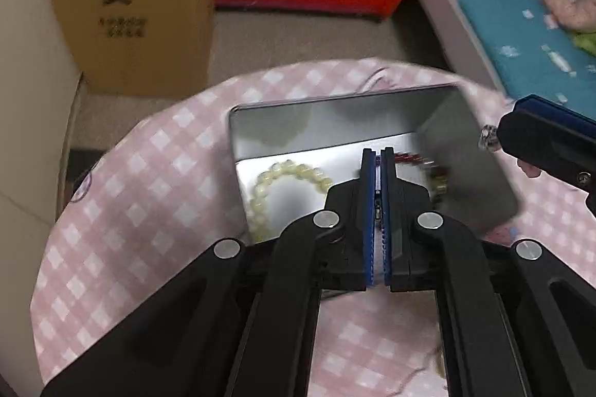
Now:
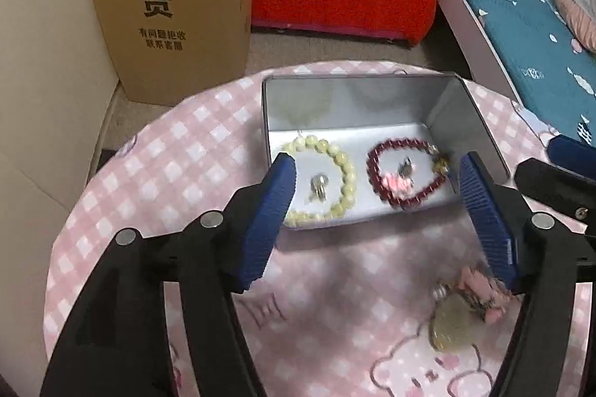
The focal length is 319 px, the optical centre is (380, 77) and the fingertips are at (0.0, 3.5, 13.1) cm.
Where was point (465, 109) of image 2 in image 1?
[465, 123]
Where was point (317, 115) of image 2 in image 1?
[294, 132]
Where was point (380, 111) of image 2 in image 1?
[366, 123]
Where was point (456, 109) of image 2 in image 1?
[453, 119]
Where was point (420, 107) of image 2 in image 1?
[410, 116]
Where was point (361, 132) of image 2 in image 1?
[346, 151]
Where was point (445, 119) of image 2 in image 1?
[440, 128]
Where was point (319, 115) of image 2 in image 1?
[296, 132]
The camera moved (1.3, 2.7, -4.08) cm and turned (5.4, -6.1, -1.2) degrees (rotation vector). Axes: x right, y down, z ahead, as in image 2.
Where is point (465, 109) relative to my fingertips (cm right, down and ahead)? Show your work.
Match in image 1: (465, 123)
Lens distortion: small
Corrected for the turn = (465, 123) rotated by (-5.4, 6.1, 1.2) degrees = (503, 159)
Disparity in y = 159 - 109 = 50 px
Pixels from centre = 159 - 77 = 82 px
Depth = (focal length * move down - pixels from centre * move ahead) / disparity = (319 * 2.7 - 82 * (-4.08)) / 50 = (861.3 - (-334.56)) / 50 = 1195.86 / 50 = 23.9 cm
Right of the camera: about 6.6 cm
Down from the camera: about 2.5 cm
From the fingertips = (right, down, depth) - fingertips = (6.6, 2.5, 23.9) - (0.0, 3.5, 13.1) = (6.6, -1.0, 10.8) cm
Would closing now pinch that exact spot? no
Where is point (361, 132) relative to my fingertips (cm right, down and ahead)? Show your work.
Match in image 1: (346, 151)
Lens distortion: small
Corrected for the turn = (346, 151) rotated by (-5.4, 6.1, 1.2) degrees = (378, 183)
Disparity in y = 183 - 132 = 51 px
Pixels from centre = 183 - 77 = 106 px
Depth = (focal length * move down - pixels from centre * move ahead) / disparity = (319 * 2.7 - 106 * (-4.08)) / 51 = (861.3 - (-432.48)) / 51 = 1293.78 / 51 = 25.4 cm
Right of the camera = (x - centre x) * depth / focal length = (361 - 380) * 25.4 / 319 = -1.5 cm
Down from the camera = (y - centre y) * depth / focal length = (132 - 77) * 25.4 / 319 = 4.4 cm
From the fingertips = (right, down, depth) - fingertips = (-1.5, 4.4, 25.4) - (0.0, 3.5, 13.1) = (-1.5, 0.9, 12.3) cm
Would closing now pinch that exact spot? no
